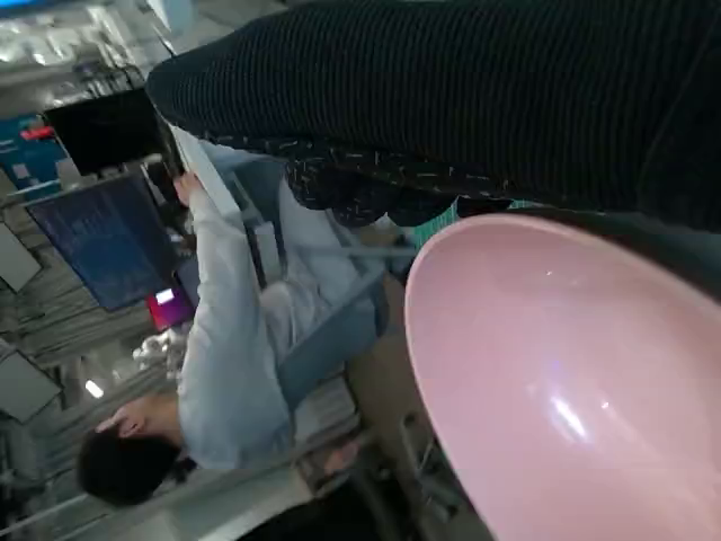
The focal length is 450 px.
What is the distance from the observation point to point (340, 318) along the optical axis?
1135 millimetres

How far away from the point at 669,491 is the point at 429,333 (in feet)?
0.36

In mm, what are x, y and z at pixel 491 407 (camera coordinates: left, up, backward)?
(-66, -69, -224)

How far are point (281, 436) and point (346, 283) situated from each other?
1.311 ft

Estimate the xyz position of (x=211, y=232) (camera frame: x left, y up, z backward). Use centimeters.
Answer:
(32.4, 7.9, -98.9)

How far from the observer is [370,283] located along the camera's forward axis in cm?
115.7

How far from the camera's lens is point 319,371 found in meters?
1.14

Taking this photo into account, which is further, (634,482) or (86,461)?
(86,461)

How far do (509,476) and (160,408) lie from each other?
0.92 meters

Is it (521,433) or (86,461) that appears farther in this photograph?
(86,461)

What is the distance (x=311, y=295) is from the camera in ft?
3.75

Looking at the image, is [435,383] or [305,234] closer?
[435,383]

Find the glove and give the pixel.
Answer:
(473, 91)

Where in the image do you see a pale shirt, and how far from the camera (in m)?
(227, 339), 0.957 m

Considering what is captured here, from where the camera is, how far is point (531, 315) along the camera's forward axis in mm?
195

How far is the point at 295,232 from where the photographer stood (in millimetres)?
1215

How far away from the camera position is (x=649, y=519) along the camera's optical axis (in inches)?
7.15

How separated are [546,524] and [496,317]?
0.10 meters

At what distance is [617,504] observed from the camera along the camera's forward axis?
0.633ft
